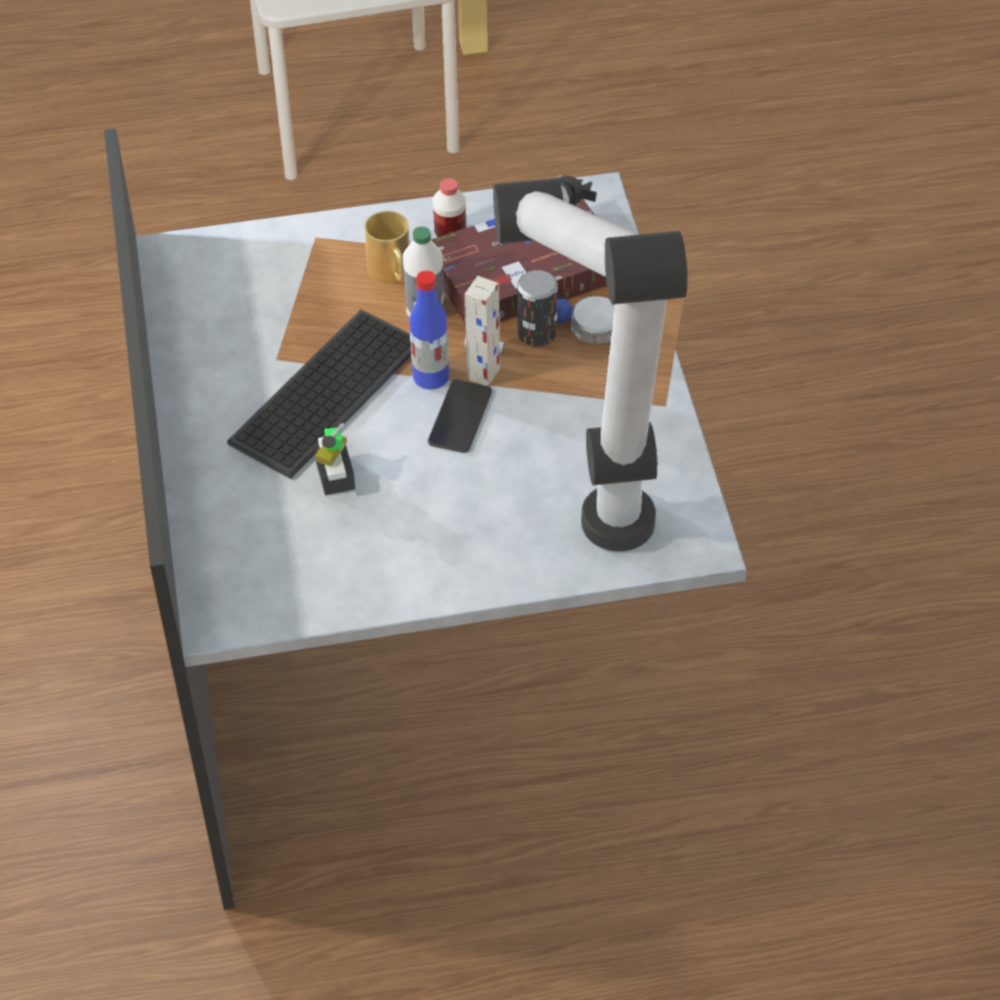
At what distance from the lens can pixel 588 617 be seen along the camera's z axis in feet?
14.150

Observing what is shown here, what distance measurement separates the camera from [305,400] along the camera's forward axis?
3.653 metres

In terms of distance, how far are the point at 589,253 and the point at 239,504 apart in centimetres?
82.3

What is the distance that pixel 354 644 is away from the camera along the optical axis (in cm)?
427.8

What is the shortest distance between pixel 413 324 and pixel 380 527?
1.111 feet

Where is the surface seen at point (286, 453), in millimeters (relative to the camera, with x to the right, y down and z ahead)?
(-342, -74, 3581)

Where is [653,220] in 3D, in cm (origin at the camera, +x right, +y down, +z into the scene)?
(34.4, -62.7, 501.4)

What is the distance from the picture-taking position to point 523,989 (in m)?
3.814

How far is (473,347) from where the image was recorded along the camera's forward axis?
11.922 feet

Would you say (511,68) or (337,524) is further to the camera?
(511,68)

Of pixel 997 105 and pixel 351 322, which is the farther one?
pixel 997 105

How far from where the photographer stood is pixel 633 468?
333.8 centimetres

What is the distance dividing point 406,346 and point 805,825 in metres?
1.133

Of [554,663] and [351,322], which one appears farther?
[554,663]

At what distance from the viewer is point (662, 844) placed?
3.991 meters

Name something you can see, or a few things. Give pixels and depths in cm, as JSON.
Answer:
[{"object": "box", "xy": [482, 330], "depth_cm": 359.2}, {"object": "keyboard", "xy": [323, 393], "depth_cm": 366.3}]

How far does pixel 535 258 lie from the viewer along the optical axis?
3.804 m

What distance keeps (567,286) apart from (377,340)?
0.337m
